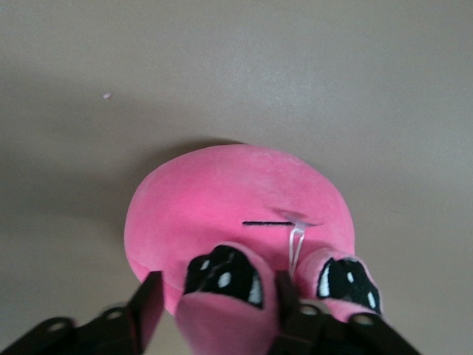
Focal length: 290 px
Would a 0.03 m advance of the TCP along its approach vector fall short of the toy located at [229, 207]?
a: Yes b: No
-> b
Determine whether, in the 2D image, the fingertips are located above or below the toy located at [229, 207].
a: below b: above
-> a
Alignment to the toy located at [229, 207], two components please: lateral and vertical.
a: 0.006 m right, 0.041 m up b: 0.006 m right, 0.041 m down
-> a
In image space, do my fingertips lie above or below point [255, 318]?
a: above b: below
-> a
